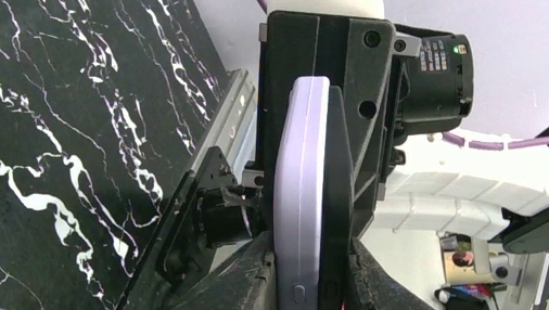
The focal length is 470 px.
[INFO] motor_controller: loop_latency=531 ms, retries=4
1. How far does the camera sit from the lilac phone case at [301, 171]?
11.7cm
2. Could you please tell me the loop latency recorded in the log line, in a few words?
531 ms
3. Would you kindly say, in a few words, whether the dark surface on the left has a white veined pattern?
Yes, it has white veins
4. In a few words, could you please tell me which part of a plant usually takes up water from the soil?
The roots
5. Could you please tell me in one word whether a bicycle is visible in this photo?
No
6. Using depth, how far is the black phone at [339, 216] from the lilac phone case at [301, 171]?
1.6cm
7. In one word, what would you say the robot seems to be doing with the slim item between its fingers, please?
Holding
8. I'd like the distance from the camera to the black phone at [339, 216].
12.2cm
